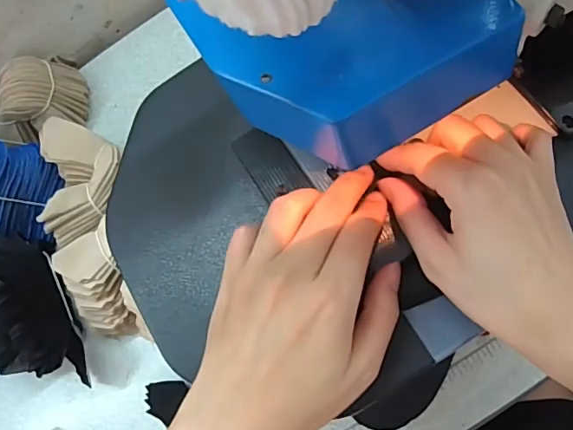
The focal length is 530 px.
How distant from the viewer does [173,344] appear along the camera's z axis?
0.908 ft

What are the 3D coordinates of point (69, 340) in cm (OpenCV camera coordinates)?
(-19.3, 10.8, 43.6)

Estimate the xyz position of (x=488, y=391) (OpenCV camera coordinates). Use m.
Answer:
(0.167, 0.141, 0.398)

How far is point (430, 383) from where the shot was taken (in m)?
0.38

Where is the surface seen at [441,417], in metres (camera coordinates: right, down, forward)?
(0.128, 0.163, 0.400)

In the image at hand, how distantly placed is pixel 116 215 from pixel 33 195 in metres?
0.23

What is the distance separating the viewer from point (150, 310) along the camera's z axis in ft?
0.94

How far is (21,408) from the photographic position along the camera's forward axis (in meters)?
0.48

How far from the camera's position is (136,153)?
31.6 cm

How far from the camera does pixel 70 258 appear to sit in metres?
0.41

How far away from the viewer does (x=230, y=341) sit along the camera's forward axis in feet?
0.76

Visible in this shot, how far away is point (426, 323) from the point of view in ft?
0.83

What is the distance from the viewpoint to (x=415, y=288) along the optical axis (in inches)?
10.14
